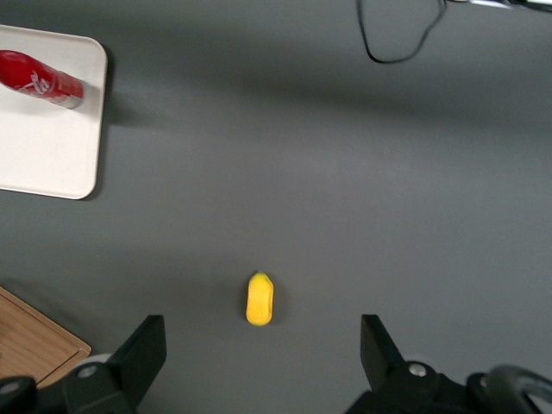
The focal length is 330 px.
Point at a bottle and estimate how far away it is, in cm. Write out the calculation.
Location: (26, 75)
Endpoints: (33, 95), (45, 65)
Size in pixels = √((45 - 33)² + (95 - 65)²) = 32 px
Actual size ≈ 4.6 cm
Distance = focal length × actual size / size in pixels = 330 × 4.6 / 32 = 47.4 cm
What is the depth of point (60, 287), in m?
0.581
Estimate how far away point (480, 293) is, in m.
0.586
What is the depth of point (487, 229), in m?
0.577
